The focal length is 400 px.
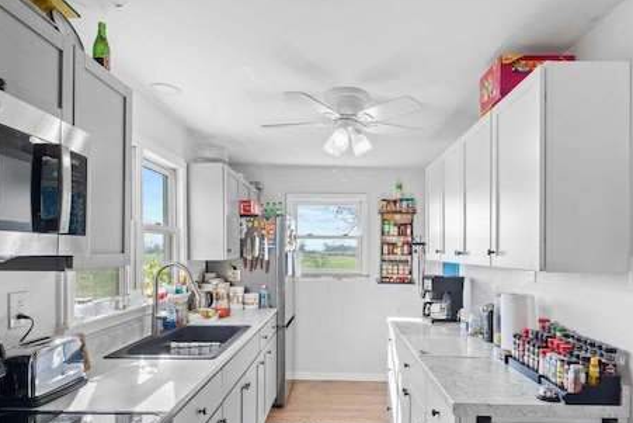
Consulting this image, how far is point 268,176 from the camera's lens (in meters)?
4.76

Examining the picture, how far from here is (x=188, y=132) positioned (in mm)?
3488

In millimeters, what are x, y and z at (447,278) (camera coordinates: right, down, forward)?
(1077, 562, 3186)

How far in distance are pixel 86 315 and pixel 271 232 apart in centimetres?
202

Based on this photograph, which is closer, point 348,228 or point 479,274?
point 479,274

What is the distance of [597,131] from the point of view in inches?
59.3

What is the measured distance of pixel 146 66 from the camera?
2274mm

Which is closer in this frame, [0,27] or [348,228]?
[0,27]

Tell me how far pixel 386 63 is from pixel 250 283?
8.13 ft

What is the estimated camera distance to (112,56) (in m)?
2.19

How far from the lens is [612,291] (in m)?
1.52

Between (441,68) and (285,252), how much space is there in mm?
2258

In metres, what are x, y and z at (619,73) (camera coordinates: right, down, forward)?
(1.15, -0.52, 1.51)

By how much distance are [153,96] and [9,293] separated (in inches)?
62.7

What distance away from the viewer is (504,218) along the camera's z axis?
1.83 m

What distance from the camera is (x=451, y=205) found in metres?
2.69

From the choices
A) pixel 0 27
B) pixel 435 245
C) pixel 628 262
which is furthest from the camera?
pixel 435 245

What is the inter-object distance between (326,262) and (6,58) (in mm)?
3767

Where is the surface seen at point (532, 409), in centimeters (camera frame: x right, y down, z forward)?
(79, 73, 137)

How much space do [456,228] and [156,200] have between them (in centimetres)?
224

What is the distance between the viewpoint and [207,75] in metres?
2.37

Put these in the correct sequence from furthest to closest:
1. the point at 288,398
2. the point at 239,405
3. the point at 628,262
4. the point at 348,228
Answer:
the point at 348,228 > the point at 288,398 > the point at 239,405 > the point at 628,262

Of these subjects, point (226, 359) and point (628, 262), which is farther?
point (226, 359)
